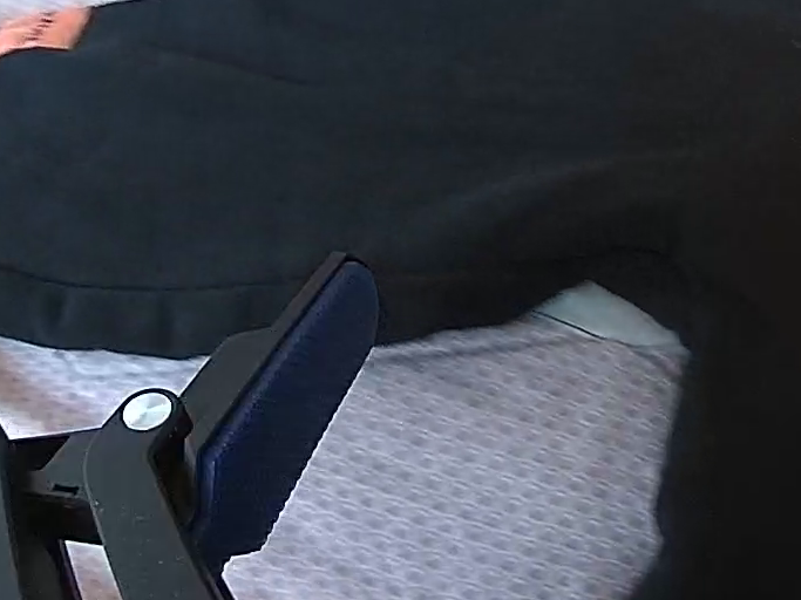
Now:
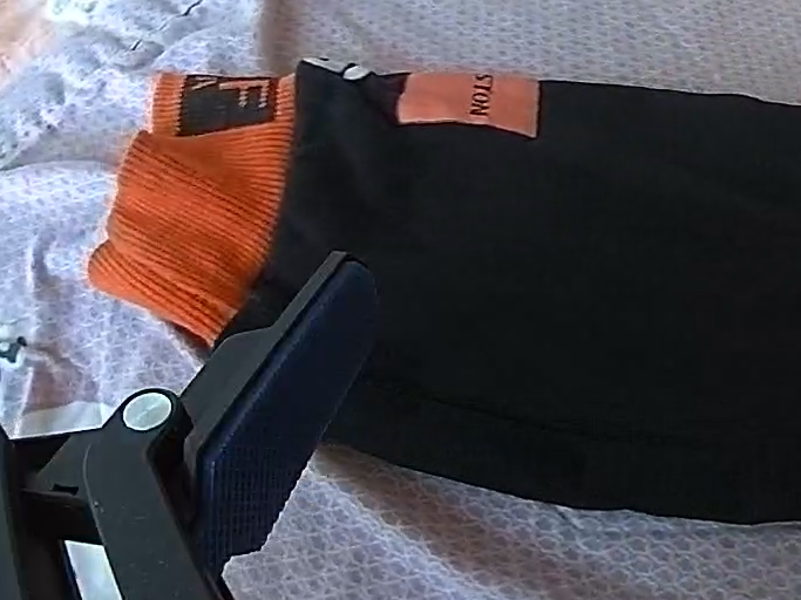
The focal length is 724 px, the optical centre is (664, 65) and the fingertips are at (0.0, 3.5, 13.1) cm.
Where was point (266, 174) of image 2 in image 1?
out of view
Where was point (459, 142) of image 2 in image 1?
[18, 65]
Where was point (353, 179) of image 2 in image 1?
out of view
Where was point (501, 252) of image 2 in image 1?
[31, 145]
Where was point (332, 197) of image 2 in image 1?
out of view
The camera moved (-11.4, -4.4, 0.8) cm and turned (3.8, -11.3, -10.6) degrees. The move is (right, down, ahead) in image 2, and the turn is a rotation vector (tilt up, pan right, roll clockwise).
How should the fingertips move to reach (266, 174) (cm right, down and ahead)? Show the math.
Same point in image 1: out of view, so can't triangulate
Depth by eye ≈ 16.9 cm
Right of the camera ≈ -10.5 cm
Down from the camera ≈ 2.9 cm
Offset = (right, down, depth) - fingertips = (-10.5, 2.9, 16.9) - (0.0, 3.5, 13.1) = (-10.5, -0.6, 3.8) cm
Between the fingers? no
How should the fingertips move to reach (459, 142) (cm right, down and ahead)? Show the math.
Same point in image 1: (18, 65)
Lens distortion: too large to triangulate
Depth by eye ≈ 19.5 cm
Right of the camera ≈ -5.7 cm
Down from the camera ≈ 2.1 cm
Offset = (right, down, depth) - fingertips = (-5.7, 2.1, 19.5) - (0.0, 3.5, 13.1) = (-5.7, -1.4, 6.4) cm
Between the fingers? no
